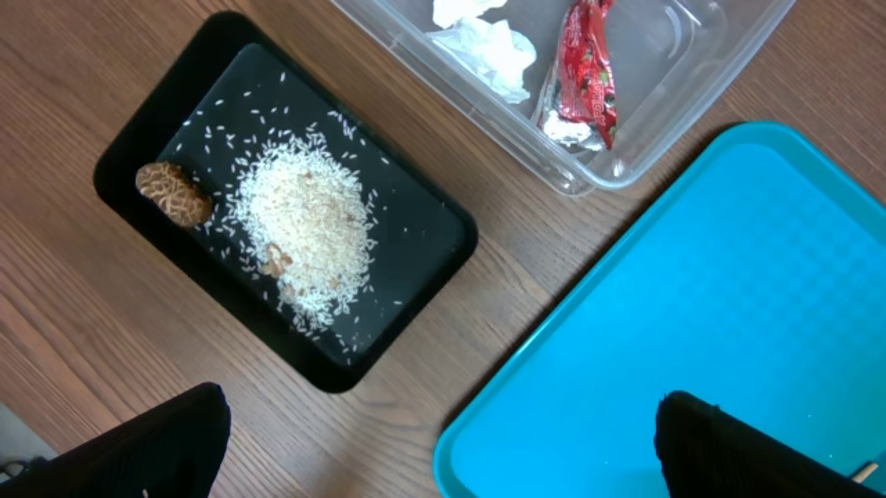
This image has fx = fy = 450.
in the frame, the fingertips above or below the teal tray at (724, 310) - Below.
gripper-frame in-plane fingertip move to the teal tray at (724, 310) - Right by 23.6 centimeters and down by 13.9 centimeters.
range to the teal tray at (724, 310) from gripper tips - 36.8 centimeters.
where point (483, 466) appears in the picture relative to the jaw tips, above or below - Below.
